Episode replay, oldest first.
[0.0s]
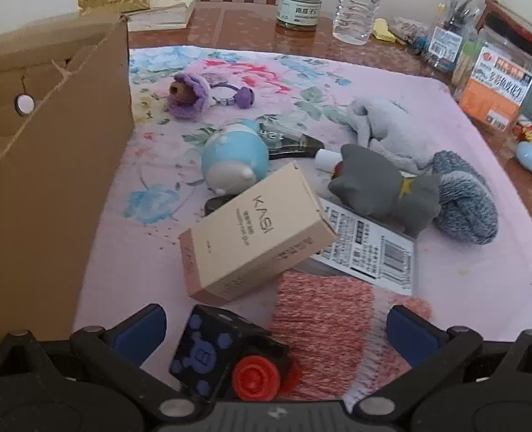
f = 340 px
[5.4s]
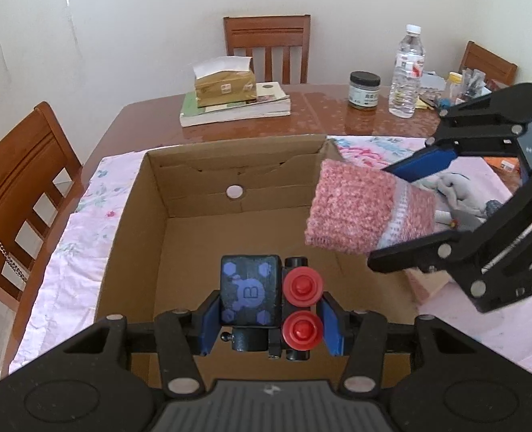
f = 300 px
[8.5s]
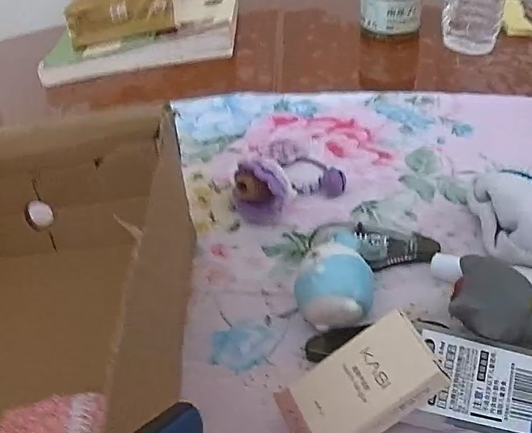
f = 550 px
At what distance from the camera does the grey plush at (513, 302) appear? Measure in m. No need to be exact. 0.27m.
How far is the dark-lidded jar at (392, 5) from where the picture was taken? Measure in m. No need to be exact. 0.57m.
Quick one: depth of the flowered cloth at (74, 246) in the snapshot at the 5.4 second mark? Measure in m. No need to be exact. 0.36m.
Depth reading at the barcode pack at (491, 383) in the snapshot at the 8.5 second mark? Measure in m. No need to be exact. 0.25m.
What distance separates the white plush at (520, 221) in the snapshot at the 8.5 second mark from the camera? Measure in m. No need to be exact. 0.31m.
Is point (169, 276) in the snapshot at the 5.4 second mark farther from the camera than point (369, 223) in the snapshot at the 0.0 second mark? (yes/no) Yes.
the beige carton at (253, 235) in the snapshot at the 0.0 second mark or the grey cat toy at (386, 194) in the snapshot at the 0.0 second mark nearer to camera The beige carton.
